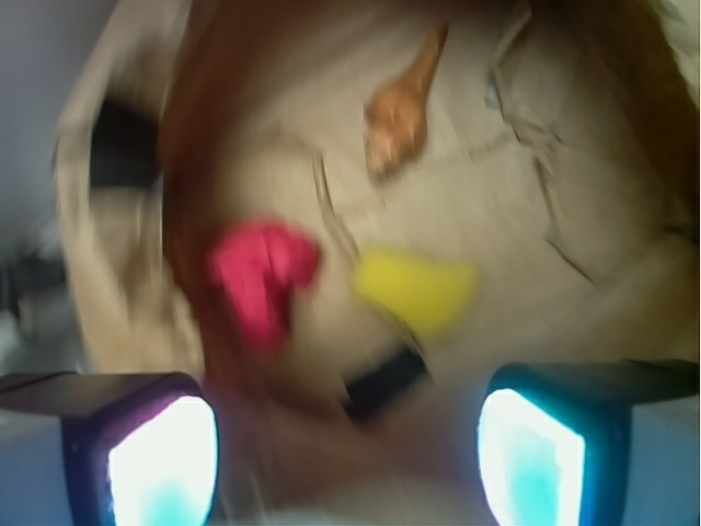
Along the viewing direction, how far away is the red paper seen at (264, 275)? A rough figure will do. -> It's about 15 cm away.
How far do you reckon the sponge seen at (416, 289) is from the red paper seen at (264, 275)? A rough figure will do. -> Looks like 6 cm.
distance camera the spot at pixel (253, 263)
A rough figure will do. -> About 15 cm.
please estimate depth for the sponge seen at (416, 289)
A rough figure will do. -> Roughly 16 cm.
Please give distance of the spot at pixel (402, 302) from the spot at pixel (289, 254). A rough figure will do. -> Just about 5 cm.
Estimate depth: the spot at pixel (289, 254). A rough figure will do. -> Depth: 15 cm.
